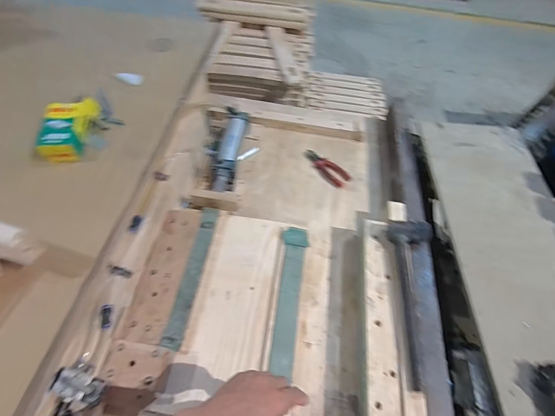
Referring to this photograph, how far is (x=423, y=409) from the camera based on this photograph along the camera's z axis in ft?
1.671

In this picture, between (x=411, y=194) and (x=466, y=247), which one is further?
(x=411, y=194)

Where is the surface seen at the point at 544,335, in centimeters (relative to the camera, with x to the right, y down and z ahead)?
(48.1, 23.0, 54.2)

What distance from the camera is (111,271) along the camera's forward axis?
1.936 ft

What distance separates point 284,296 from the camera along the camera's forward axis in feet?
2.136

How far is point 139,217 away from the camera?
662 mm

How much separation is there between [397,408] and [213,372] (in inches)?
13.15

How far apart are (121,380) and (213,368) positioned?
0.160m

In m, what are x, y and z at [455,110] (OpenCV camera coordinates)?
(1.350, -0.744, 2.286)

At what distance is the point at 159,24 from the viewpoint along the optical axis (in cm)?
111.9

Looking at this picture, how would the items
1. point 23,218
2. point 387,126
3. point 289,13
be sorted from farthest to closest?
point 289,13, point 387,126, point 23,218

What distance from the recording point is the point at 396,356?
55.8 cm

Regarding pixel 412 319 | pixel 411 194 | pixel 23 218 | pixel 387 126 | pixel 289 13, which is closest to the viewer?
pixel 23 218

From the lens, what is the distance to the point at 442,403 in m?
0.519

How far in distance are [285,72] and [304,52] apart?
6.96 inches

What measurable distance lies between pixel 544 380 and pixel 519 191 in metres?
0.424

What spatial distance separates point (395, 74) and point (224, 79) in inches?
75.99

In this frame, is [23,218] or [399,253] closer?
[23,218]

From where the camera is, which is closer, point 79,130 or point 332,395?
point 332,395

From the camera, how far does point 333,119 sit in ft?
3.127

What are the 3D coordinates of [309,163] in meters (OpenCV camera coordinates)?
(0.094, -0.131, 0.886)

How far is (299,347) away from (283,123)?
63.8cm

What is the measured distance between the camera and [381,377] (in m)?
0.540
